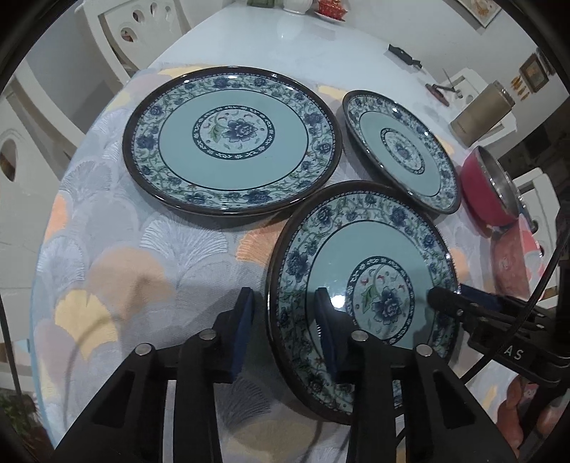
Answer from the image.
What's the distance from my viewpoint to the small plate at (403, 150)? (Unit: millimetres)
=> 206 millimetres
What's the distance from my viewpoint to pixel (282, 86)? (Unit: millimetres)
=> 182 millimetres
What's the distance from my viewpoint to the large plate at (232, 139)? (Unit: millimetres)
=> 156 millimetres
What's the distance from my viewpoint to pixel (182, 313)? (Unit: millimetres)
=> 111 millimetres
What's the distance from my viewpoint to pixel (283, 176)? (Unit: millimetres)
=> 151 millimetres
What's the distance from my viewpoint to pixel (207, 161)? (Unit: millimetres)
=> 145 millimetres
